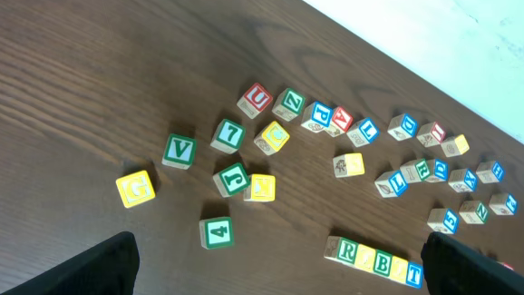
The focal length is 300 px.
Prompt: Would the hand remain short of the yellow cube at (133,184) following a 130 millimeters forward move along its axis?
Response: Yes

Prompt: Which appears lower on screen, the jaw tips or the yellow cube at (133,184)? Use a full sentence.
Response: The jaw tips are lower in the shot.

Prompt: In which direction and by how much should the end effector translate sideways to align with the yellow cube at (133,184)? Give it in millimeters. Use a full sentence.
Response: To line the gripper up with the yellow cube at (133,184), it needs to move 146 millimeters to the left.

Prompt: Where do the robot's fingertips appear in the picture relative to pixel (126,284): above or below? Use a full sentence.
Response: In the picture, the robot's fingertips are above pixel (126,284).

